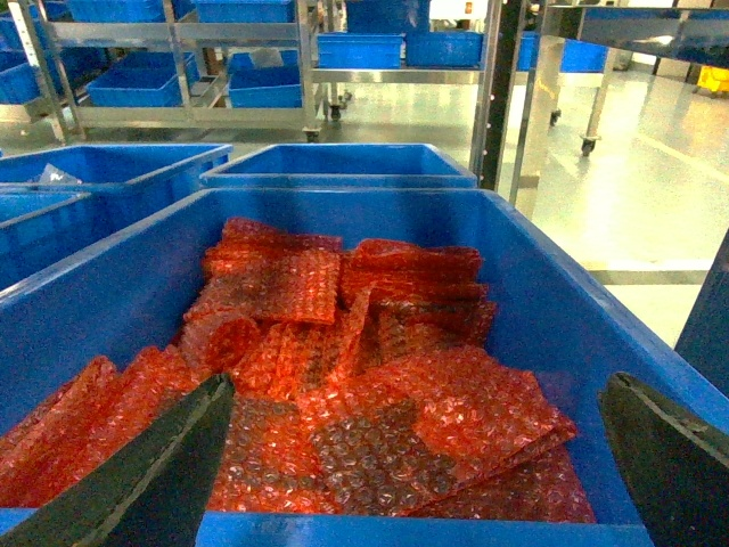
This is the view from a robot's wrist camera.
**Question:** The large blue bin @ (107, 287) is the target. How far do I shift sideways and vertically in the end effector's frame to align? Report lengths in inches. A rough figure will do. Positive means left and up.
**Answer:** [8, -4]

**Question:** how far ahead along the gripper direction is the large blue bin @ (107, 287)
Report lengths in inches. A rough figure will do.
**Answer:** 8

